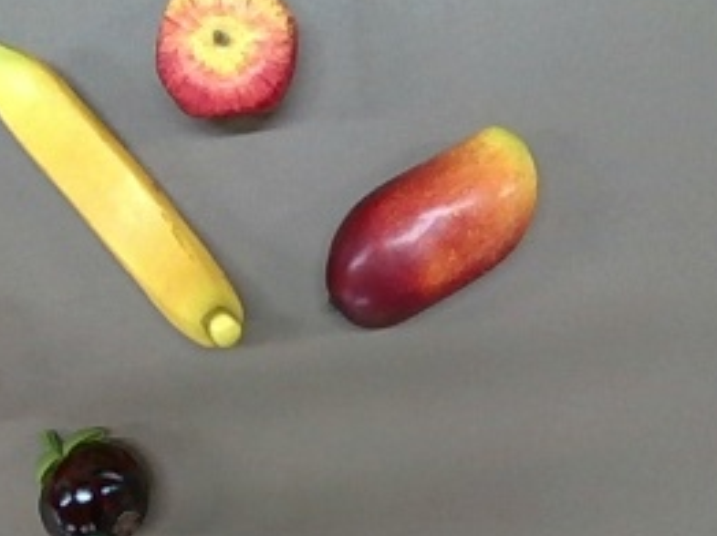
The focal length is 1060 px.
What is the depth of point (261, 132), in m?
0.553
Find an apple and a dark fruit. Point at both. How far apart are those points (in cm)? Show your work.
Apple: pixel (231, 39), depth: about 48.3 cm
Dark fruit: pixel (91, 477), depth: about 54.9 cm
Difference in the image plane: about 21.8 cm
Depth difference = 54.9 - 48.3 = 6.6 cm
Distance = sqrt(difference in the image plane^2 + depth difference^2) = sqrt(21.8^2 + 6.6^2) = 22.8 cm
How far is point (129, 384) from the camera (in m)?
0.588
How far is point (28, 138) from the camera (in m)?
0.519
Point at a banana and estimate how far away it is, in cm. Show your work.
Pixel: (42, 110)
Edge pixels: (82, 214), (141, 165)
Span in the image = sqrt((141 - 82)^2 + (214 - 165)^2) = 77 px
Actual span: about 3.8 cm
Depth = focal length * actual span / span in the image = 1060 * 3.8 / 77 = 52.3 cm
